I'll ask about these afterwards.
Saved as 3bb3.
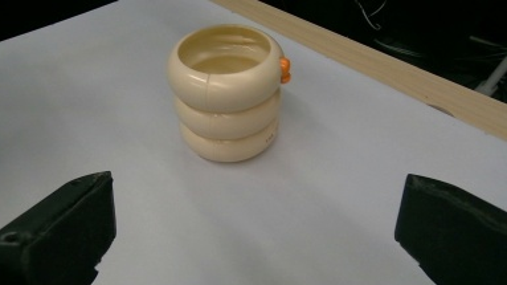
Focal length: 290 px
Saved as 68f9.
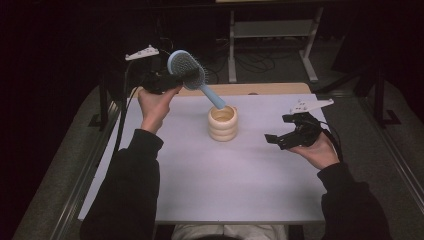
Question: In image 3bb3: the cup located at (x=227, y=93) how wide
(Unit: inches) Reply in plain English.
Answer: The cup located at (x=227, y=93): about 3.9 inches.

